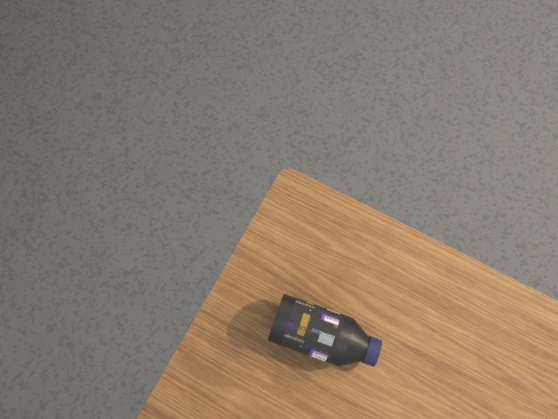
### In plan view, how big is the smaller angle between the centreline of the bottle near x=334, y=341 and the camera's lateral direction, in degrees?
19

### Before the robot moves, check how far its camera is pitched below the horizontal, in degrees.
72

